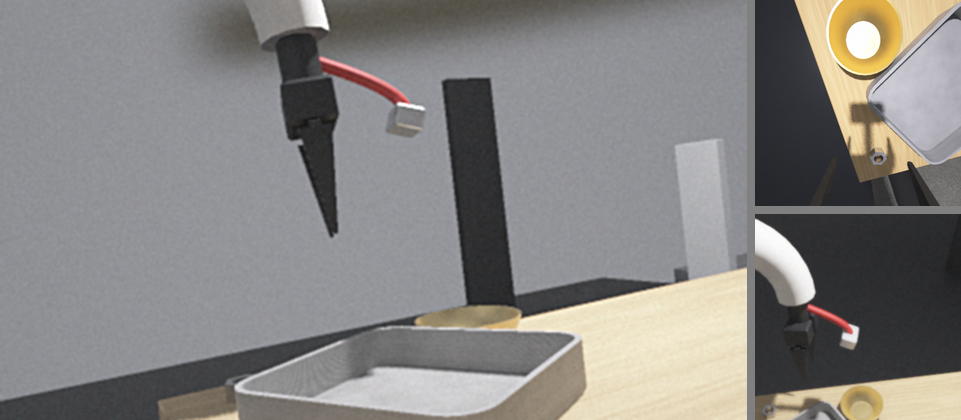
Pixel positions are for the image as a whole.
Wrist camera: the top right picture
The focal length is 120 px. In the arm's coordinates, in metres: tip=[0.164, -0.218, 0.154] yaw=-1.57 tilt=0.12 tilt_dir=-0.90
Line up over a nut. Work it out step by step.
Nut: pixel (879, 158)
Where the gripper would land: (861, 111)
Offset right in the picture ≈ 0.044 m
Offset up in the picture ≈ -0.113 m
Picture right, in the arm's axes = (cos(yaw), sin(yaw)) = (cos(-1.57), sin(-1.57)) = (0.001, -1.000)
Picture up, in the arm's axes = (-sin(yaw), cos(yaw)) = (1.000, 0.001)
Move = offset right * picture right + offset up * picture up = 0.044 * (0.001, -1.000) + (-0.113) * (1.000, 0.001) = (-0.113, -0.044) m
Goal = tip + move = (0.164, -0.218) + (-0.113, -0.044) = (0.051, -0.262) m
Distance to move = sqrt((-0.113)^2 + (-0.044)^2) = 0.121 m
Lined up to begin with (within 0.02 m)? 0.121 >= 0.02, so no
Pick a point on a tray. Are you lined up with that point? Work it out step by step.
Tray: pixel (942, 83)
Where the gripper would land: (861, 111)
Offset right in the picture ≈ 0.159 m
Offset up in the picture ≈ 0.061 m
Picture right, in the arm's axes = (cos(yaw), sin(yaw)) = (cos(-1.57), sin(-1.57)) = (0.001, -1.000)
Picture up, in the arm's axes = (-sin(yaw), cos(yaw)) = (1.000, 0.001)
Move = offset right * picture right + offset up * picture up = 0.159 * (0.001, -1.000) + 0.061 * (1.000, 0.001) = (0.061, -0.159) m
Goal = tip + move = (0.164, -0.218) + (0.061, -0.159) = (0.225, -0.377) m
Distance to move = sqrt(0.061^2 + (-0.159)^2) = 0.170 m
Lined up (within 0.02 m)? 0.170 >= 0.02, so no
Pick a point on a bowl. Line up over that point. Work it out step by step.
Bowl: pixel (864, 35)
Where the gripper would land: (861, 111)
Offset right in the picture ≈ -0.001 m
Offset up in the picture ≈ 0.140 m
Picture right, in the arm's axes = (cos(yaw), sin(yaw)) = (cos(-1.57), sin(-1.57)) = (0.001, -1.000)
Picture up, in the arm's axes = (-sin(yaw), cos(yaw)) = (1.000, 0.001)
Move = offset right * picture right + offset up * picture up = -0.001 * (0.001, -1.000) + 0.140 * (1.000, 0.001) = (0.140, 0.001) m
Goal = tip + move = (0.164, -0.218) + (0.140, 0.001) = (0.304, -0.217) m
Distance to move = sqrt(0.140^2 + 0.001^2) = 0.140 m
Lined up to begin with (within 0.02 m)? 0.140 >= 0.02, so no
